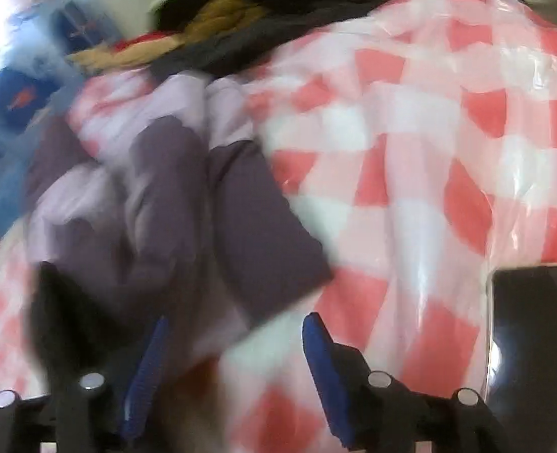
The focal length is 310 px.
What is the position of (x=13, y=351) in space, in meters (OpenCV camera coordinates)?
(-0.486, 0.232, 0.383)

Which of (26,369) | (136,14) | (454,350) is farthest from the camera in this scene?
(136,14)

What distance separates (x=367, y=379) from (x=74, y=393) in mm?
80

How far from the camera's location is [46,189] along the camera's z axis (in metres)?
0.270

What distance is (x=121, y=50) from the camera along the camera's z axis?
0.773 meters

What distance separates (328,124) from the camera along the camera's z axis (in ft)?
0.997

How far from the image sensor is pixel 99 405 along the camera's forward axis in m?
0.060

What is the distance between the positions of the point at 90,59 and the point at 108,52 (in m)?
0.069

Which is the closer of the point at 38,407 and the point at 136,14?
the point at 38,407

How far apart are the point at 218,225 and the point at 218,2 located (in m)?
0.763

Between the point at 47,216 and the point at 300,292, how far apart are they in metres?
0.248

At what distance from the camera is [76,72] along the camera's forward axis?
2.399 ft

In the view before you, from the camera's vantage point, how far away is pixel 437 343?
187 mm

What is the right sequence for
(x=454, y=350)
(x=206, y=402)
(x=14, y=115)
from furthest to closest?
(x=14, y=115) → (x=206, y=402) → (x=454, y=350)

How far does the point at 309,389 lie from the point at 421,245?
0.134 metres

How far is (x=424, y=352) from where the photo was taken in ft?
0.616

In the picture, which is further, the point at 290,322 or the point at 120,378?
the point at 290,322

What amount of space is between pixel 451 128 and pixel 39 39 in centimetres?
106.3

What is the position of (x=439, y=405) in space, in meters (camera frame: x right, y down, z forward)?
(0.047, 0.048, 0.067)

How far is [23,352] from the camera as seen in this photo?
0.371m

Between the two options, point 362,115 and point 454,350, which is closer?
point 454,350

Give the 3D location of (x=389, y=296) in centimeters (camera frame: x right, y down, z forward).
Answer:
(8.4, 5.0, 21.6)

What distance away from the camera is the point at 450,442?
5.4 centimetres
